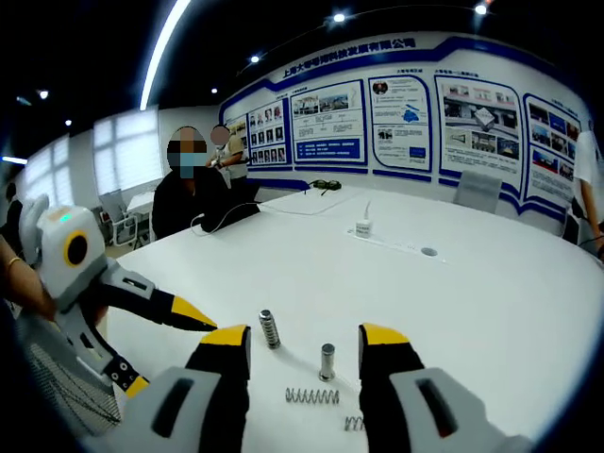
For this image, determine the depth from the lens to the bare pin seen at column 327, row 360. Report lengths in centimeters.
~14.9 centimeters

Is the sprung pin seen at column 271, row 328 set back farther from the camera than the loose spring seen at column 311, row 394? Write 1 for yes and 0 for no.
1

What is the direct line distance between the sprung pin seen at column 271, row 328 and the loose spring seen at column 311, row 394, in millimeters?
~86 millimeters

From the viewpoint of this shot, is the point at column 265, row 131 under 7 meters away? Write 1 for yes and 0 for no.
1

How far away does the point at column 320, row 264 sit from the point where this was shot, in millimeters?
~382 millimeters

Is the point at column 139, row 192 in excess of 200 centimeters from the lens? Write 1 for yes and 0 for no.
1

